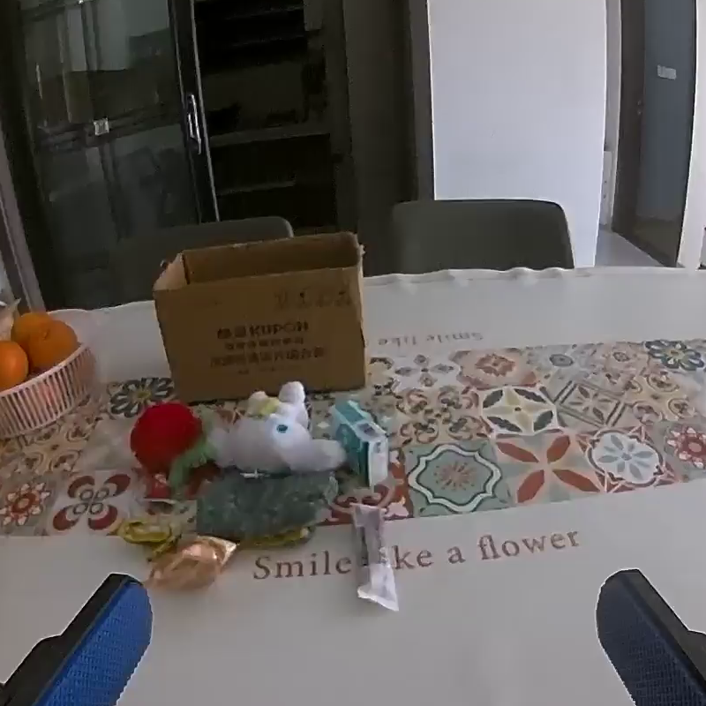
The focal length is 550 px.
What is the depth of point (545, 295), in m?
0.859
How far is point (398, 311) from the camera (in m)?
0.828
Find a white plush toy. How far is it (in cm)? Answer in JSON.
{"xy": [267, 439], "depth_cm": 48.8}
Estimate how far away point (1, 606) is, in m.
0.393
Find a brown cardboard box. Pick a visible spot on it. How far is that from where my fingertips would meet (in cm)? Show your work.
Where the fingertips would meet: pixel (376, 569), depth ≈ 12.9 cm
Brown cardboard box: pixel (248, 316), depth ≈ 57.9 cm
Forward = object depth - fingertip depth = 57.9 - 12.9 = 45.0 cm
Right of the fingertips ≈ -13.6 cm
Down from the fingertips ≈ -15.0 cm
Distance = √(forward² + right² + down²) = √(45.0² + (-13.6)² + (-15.0)²) = 49.3 cm
